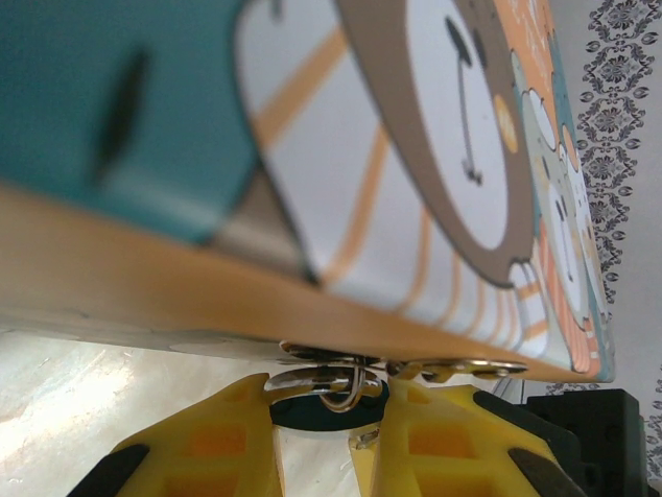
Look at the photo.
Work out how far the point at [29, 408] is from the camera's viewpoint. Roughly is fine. Approximately 10 centimeters.
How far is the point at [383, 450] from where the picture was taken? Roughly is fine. 6 centimeters or so.
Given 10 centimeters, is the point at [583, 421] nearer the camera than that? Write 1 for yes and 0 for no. 0
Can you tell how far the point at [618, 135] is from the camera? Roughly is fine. Looks like 52 centimeters.
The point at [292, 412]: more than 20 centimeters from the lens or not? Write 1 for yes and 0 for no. 0
